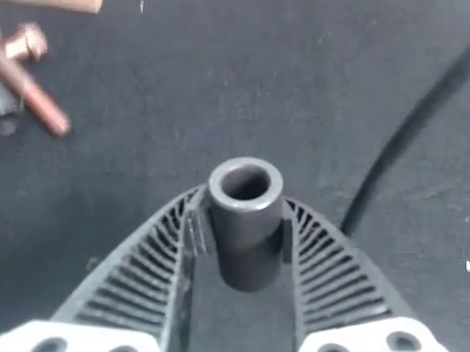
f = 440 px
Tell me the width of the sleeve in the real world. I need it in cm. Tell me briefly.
The physical width of the sleeve comes out to 1.9 cm.
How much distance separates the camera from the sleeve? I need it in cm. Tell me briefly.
The estimated depth of the sleeve from the camera is 11.4 cm.
